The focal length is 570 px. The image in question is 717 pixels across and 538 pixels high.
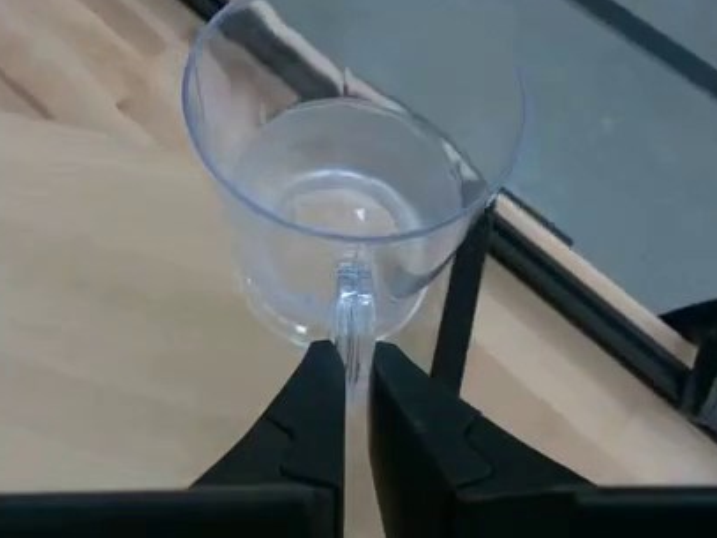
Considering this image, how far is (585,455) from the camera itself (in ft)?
1.199

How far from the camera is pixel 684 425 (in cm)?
37.7

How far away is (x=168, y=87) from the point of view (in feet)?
1.353

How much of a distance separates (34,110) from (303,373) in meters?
0.408

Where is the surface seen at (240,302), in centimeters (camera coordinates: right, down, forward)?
(-4.7, 1.3, 22.6)

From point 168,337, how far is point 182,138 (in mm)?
225

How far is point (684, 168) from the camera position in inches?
57.05

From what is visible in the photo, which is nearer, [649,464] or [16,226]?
[16,226]

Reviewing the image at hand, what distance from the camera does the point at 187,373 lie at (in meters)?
0.216

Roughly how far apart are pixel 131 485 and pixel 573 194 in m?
1.356

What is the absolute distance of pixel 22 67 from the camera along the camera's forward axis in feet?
1.337

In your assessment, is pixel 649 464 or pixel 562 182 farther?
pixel 562 182

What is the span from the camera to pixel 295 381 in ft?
0.279

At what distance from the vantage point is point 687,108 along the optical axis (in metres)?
1.505

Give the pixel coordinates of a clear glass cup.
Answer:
[351, 149]

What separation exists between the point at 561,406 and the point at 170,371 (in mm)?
259

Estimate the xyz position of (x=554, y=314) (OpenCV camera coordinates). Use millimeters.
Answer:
(129, 30, 390)

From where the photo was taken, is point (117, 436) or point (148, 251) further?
point (148, 251)
